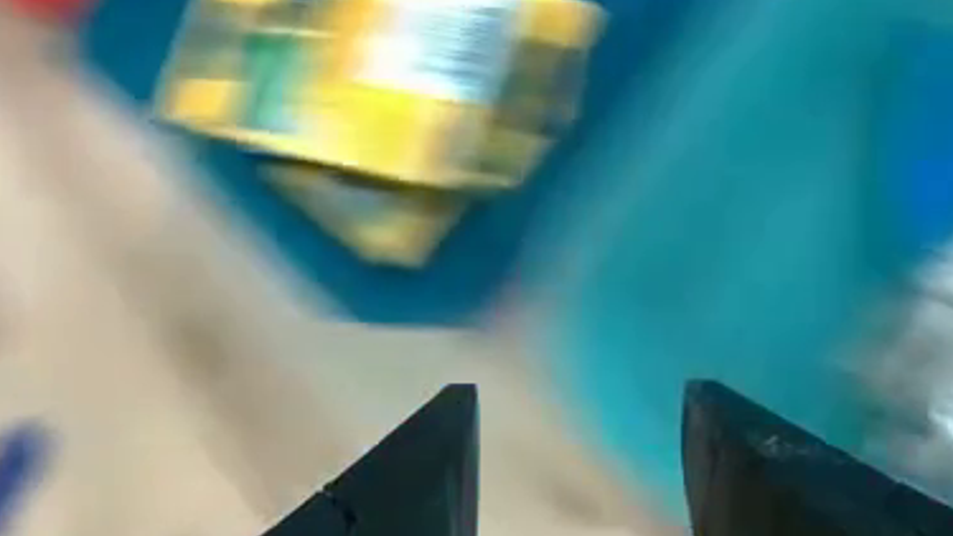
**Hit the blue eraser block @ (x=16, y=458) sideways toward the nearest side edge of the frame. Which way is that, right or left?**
left

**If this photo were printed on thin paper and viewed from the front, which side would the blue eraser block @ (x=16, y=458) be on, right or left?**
left

